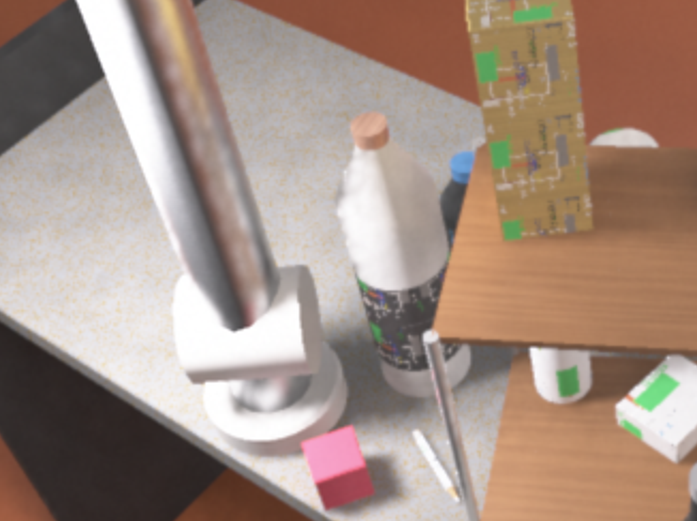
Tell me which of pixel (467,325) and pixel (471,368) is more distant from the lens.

pixel (471,368)

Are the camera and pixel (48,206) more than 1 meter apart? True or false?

true

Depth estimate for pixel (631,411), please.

1.28 meters

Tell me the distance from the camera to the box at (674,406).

1.27 meters

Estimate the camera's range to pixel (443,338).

1.06 meters

